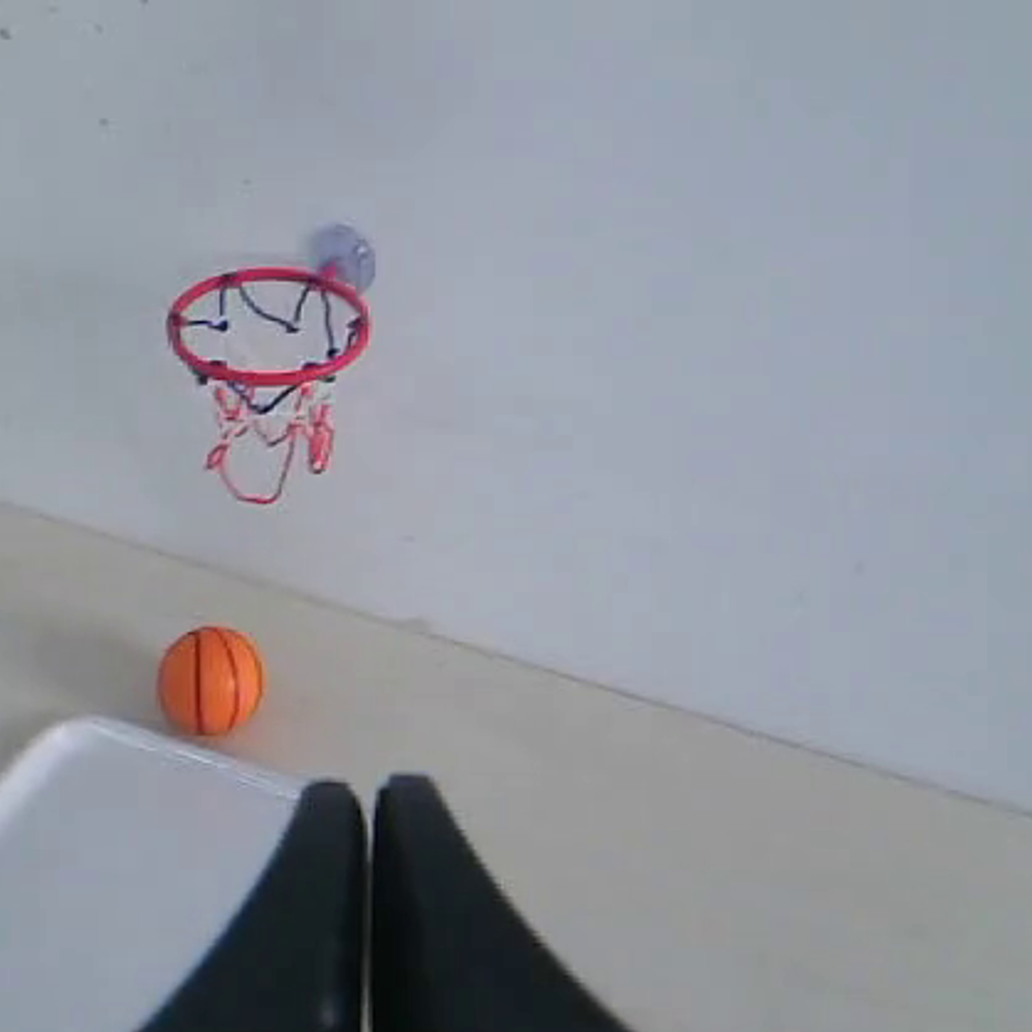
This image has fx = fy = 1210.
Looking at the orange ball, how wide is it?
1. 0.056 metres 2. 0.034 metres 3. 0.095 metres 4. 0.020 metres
1

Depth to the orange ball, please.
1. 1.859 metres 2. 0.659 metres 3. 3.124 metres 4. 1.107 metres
2

